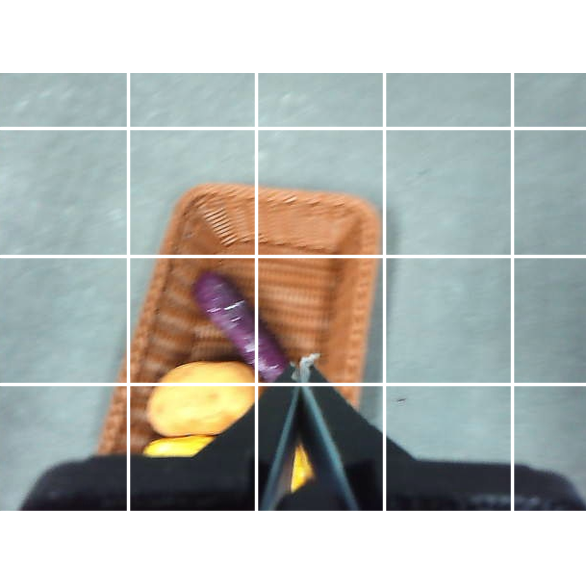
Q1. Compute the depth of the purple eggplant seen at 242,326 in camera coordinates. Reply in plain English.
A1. The purple eggplant seen at 242,326 lies at roughly 38.3 centimeters from the camera.

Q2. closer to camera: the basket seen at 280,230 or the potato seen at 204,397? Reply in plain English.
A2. In the comparison between the basket seen at 280,230 and the potato seen at 204,397, the closer to the camera is the potato.

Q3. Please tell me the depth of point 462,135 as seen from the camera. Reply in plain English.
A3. The image puts point 462,135 at a depth of 48.7 centimeters.

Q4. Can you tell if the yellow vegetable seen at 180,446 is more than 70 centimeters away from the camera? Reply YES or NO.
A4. NO.

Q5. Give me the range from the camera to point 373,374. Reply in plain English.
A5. The camera is separated from point 373,374 by 40.9 centimeters.

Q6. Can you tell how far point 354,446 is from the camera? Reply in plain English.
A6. Point 354,446 is at a depth of 8.3 centimeters.

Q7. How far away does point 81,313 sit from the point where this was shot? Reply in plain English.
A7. The camera is separated from point 81,313 by 46.1 centimeters.

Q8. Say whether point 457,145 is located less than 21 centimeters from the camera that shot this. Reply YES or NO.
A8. NO.

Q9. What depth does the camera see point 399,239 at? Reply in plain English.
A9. The distance from the camera to point 399,239 comes out to 45.3 centimeters.

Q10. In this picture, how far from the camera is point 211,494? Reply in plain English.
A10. The distance from the camera to point 211,494 comes out to 5.4 centimeters.

